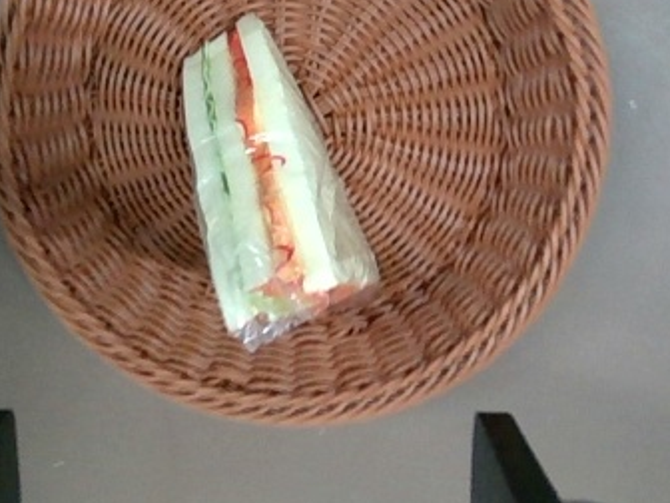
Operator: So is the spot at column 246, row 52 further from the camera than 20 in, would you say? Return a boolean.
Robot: false
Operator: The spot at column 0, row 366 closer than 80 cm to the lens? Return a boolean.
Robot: true
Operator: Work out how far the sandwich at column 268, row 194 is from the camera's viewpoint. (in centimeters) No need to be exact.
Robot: Around 32 cm.
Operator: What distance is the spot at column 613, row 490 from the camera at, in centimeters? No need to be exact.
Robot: It's roughly 46 cm from the lens.
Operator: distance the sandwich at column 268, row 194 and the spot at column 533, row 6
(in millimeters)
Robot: Looks like 149 mm.
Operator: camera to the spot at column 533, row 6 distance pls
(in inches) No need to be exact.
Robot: Around 14 in.
